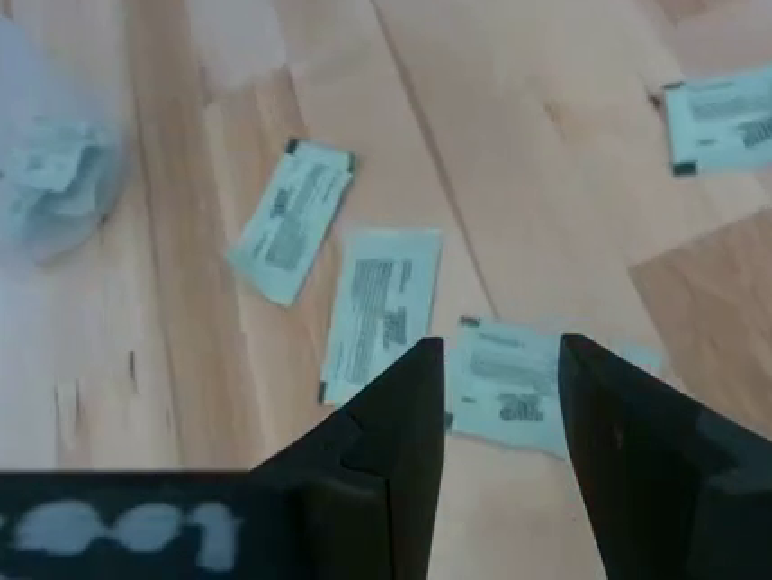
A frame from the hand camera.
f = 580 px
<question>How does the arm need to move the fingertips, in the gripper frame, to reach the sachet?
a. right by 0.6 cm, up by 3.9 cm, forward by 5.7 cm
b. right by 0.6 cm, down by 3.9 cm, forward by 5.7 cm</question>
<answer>b</answer>
